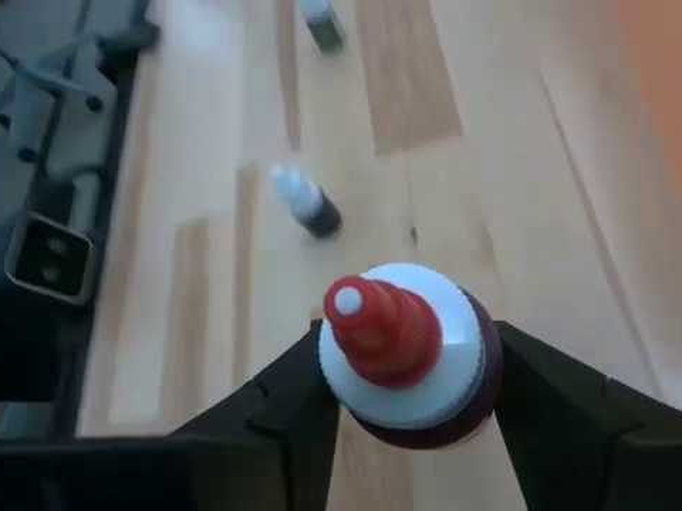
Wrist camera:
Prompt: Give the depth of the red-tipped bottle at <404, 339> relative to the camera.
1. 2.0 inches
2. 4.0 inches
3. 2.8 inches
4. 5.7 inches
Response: 3. 2.8 inches

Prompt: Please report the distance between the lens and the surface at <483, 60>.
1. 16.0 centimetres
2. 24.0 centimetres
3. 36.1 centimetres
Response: 2. 24.0 centimetres

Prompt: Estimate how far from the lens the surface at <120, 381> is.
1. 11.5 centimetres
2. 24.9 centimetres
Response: 2. 24.9 centimetres

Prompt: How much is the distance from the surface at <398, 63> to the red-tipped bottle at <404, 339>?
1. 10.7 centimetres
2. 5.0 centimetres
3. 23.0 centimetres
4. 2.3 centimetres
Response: 3. 23.0 centimetres

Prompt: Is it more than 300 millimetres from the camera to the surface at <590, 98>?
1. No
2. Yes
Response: 1. No

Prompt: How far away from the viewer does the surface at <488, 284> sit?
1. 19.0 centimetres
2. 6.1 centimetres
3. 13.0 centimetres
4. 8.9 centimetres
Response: 1. 19.0 centimetres

